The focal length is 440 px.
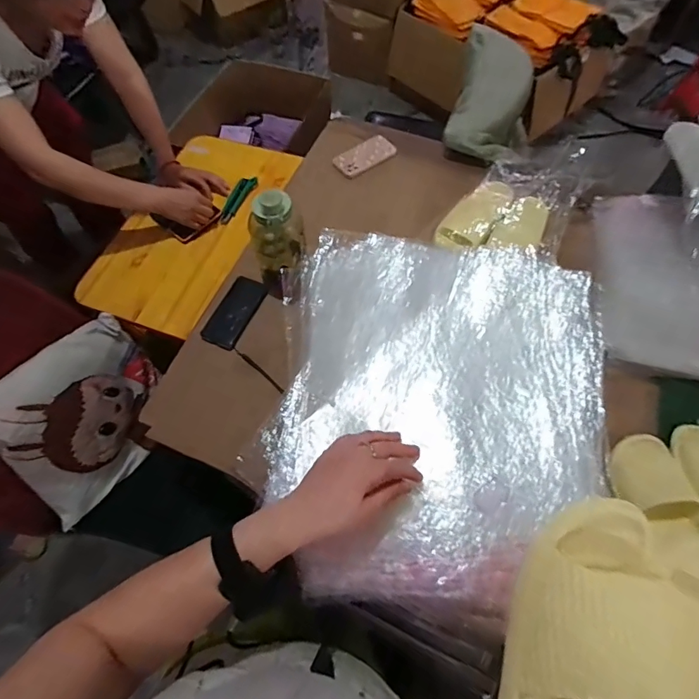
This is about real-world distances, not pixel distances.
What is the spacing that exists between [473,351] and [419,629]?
1.072ft

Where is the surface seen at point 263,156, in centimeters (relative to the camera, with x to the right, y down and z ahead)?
(-23.9, -53.3, 118.5)

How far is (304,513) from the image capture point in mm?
425

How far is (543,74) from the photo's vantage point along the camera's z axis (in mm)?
1970

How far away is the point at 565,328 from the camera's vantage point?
585 millimetres

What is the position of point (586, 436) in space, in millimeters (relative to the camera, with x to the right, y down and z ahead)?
(279, 102, 526)

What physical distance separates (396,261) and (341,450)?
0.29 meters

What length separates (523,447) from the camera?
1.684ft

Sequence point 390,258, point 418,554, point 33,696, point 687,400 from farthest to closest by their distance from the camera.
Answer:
point 687,400 > point 390,258 > point 418,554 > point 33,696

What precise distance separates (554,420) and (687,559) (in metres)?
0.18

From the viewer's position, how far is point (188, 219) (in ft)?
3.39

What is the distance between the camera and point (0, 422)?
0.78 metres

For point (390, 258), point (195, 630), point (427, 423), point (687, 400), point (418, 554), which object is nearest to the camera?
point (195, 630)

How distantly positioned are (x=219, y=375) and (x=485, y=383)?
1.825 feet

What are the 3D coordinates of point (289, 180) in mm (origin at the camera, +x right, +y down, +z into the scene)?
(-163, -451, 1153)

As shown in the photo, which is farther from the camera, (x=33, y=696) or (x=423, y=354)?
(x=423, y=354)

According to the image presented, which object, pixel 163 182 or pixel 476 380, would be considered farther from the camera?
pixel 163 182

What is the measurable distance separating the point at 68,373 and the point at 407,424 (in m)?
0.74

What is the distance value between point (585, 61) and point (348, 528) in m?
2.34

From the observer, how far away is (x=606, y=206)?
1.04 meters

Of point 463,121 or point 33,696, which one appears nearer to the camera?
point 33,696

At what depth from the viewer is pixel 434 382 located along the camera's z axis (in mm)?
559

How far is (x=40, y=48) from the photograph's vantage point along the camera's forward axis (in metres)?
0.91
